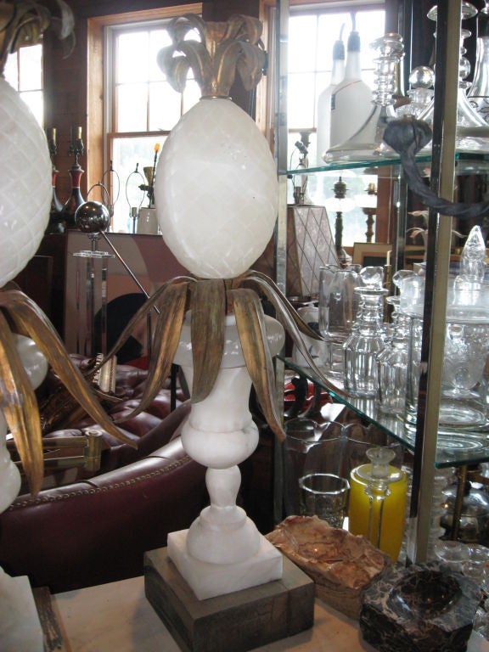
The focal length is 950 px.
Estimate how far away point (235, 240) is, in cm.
130.3
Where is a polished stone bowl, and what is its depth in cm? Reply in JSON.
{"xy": [419, 609], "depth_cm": 138.4}
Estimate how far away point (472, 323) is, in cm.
150.8
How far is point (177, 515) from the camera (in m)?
1.892
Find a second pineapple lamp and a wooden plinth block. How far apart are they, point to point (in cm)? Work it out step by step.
Second pineapple lamp: pixel (218, 254), depth ≈ 130.9 cm
Wooden plinth block: pixel (227, 609), depth ≈ 139.0 cm
Gap in the image plane ≈ 51.5 cm
Depth gap = 139.0 - 130.9 = 8.1 cm
Distance = sqrt(gap in the image plane^2 + depth gap^2) = sqrt(51.5^2 + 8.1^2) = 52.1 cm
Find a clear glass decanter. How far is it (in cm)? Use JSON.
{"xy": [394, 356], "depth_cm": 165.9}
